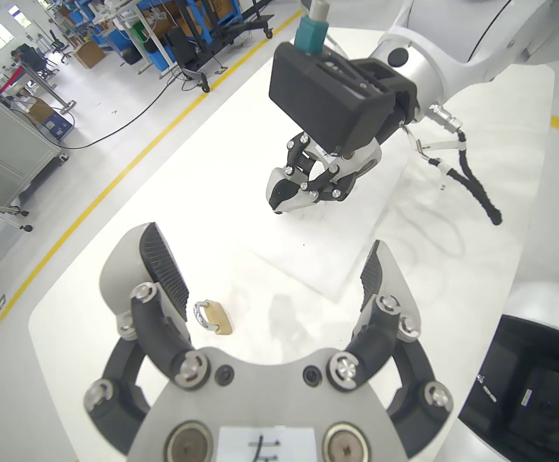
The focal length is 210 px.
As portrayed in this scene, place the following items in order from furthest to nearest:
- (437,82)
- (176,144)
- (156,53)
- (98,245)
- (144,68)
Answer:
(144,68) > (156,53) > (176,144) > (98,245) > (437,82)

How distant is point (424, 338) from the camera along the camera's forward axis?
21.8 cm

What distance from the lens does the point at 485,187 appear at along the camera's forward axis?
0.27 meters

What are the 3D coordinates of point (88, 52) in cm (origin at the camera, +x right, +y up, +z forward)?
(-447.2, 432.9, 455.3)

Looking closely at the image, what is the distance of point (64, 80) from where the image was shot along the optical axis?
14.646 feet

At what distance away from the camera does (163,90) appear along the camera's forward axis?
236.7 centimetres

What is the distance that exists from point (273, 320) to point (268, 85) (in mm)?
498

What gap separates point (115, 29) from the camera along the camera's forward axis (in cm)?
325.4

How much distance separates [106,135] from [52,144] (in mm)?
708

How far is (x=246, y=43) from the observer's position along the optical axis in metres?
2.24

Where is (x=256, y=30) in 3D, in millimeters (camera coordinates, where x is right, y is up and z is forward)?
(-182, 2348, 2325)

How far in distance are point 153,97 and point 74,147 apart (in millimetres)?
1255

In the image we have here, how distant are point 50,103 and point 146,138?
4178 mm

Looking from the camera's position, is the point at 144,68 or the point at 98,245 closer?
the point at 98,245

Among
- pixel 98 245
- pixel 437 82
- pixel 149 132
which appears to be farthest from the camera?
pixel 149 132

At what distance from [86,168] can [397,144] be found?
2846 mm

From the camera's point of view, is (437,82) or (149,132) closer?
(437,82)

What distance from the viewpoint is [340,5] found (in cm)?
202.5

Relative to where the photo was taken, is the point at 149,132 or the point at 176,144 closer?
the point at 176,144

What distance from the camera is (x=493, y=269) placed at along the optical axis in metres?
0.23

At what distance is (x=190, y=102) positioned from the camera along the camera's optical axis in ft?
6.68

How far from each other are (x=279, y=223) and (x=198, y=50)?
277.3 centimetres

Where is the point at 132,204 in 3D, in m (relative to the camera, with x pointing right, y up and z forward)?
(-0.282, 0.052, 0.415)
